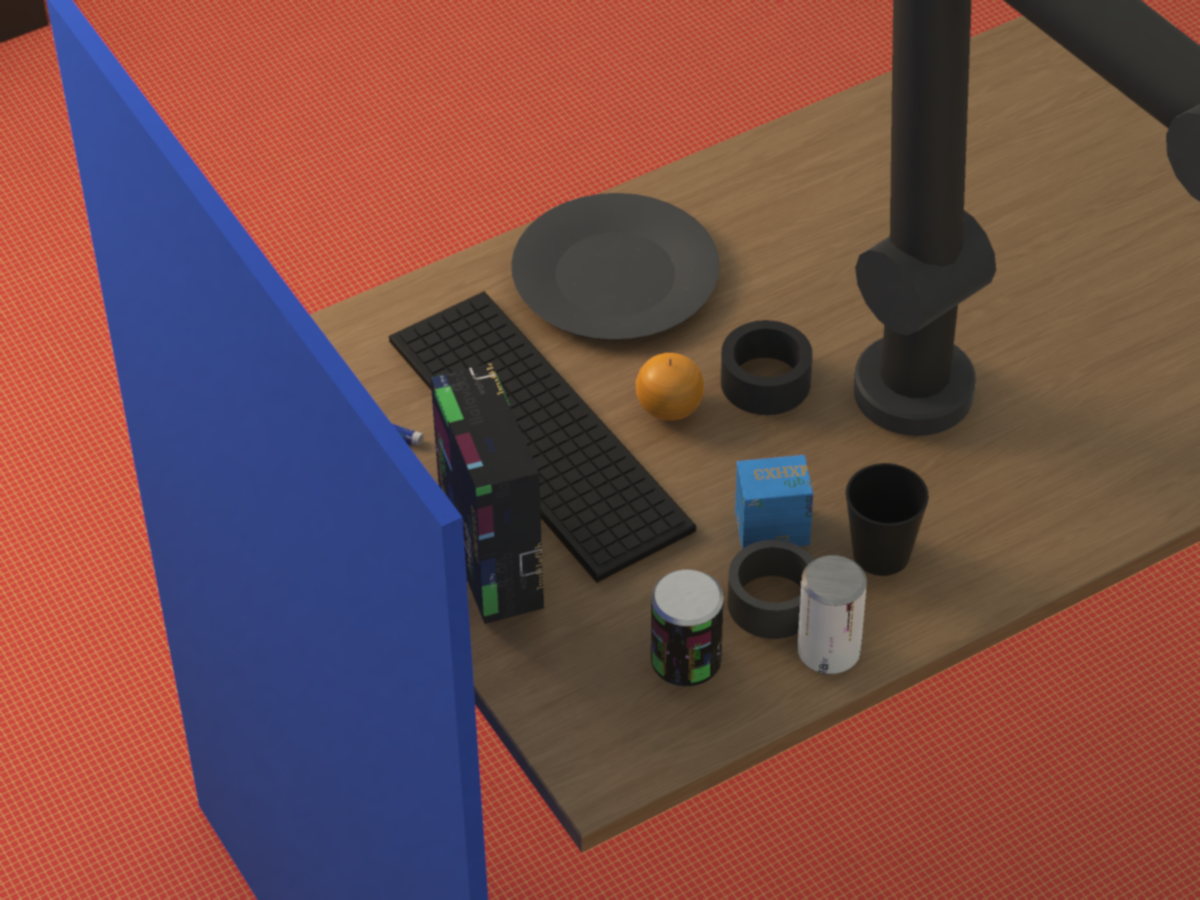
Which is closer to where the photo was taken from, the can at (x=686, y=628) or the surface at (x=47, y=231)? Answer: The can at (x=686, y=628), it seems.
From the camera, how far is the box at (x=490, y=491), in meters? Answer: I'd estimate 3.03 m.
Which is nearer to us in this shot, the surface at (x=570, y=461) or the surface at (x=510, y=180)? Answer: That's the surface at (x=570, y=461).
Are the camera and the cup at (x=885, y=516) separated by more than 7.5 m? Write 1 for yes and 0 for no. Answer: 0
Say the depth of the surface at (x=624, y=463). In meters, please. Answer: The camera is 3.31 m from the surface at (x=624, y=463).
